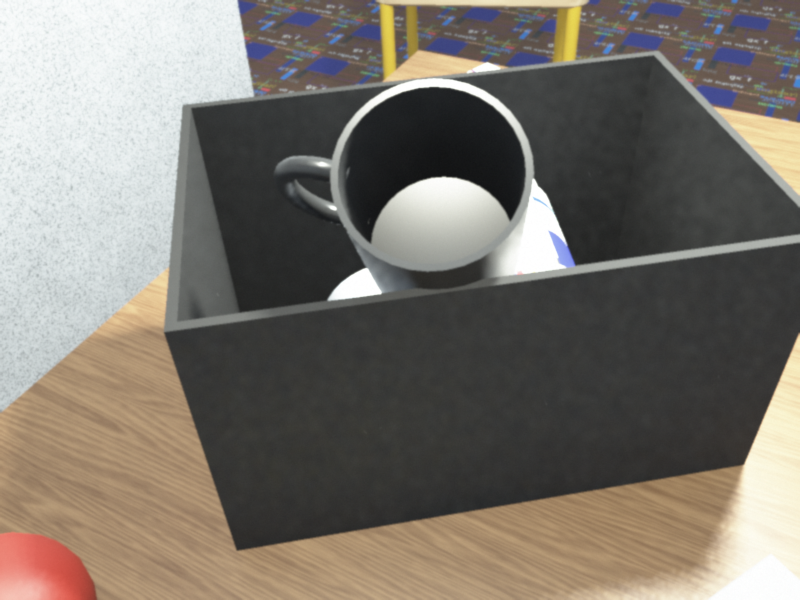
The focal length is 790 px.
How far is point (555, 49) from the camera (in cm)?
201.4
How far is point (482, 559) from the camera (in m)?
0.428
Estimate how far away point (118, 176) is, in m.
0.917
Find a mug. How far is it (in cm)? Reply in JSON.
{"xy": [425, 186], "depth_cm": 42.4}
